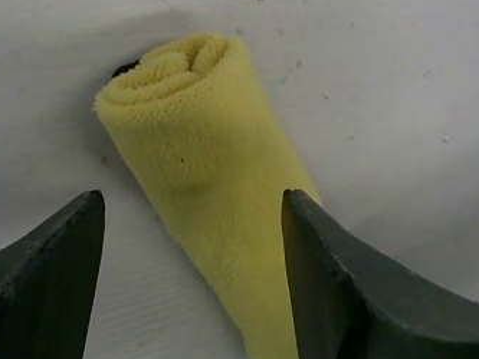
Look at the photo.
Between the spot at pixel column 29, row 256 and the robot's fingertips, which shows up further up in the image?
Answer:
The robot's fingertips.
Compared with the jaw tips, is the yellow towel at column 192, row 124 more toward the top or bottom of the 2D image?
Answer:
Top.
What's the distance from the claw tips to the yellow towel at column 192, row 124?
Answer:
~33 mm.
